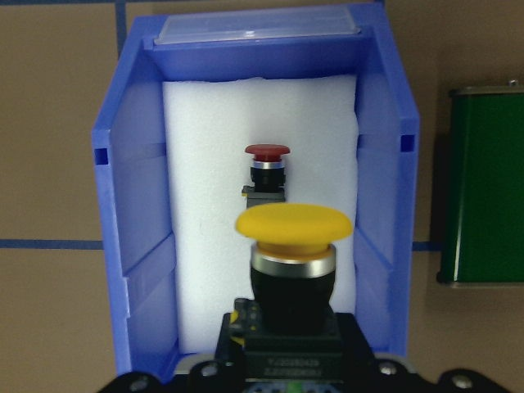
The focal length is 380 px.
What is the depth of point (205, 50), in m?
0.297
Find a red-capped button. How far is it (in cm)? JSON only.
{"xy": [266, 151], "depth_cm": 30.5}
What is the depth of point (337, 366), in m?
0.121
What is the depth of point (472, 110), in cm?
29.1
